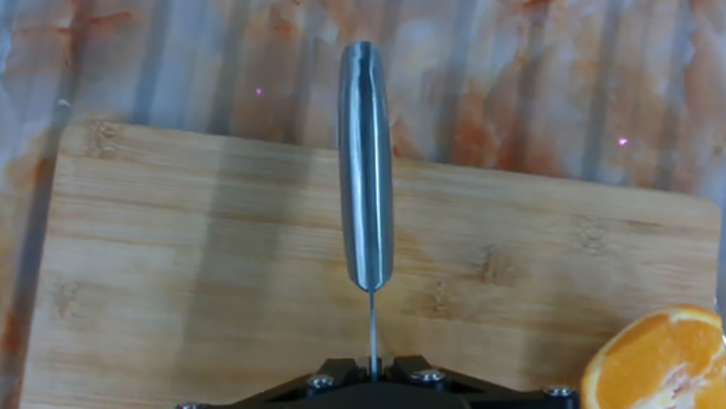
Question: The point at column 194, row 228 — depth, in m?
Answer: ~0.32m.

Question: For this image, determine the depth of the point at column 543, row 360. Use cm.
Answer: ~31cm.

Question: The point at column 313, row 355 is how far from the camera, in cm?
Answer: ~31cm.

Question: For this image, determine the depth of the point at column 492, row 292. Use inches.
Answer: ~12in.

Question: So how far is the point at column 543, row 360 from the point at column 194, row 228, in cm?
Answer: ~19cm.

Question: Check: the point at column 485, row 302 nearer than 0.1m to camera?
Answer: No.

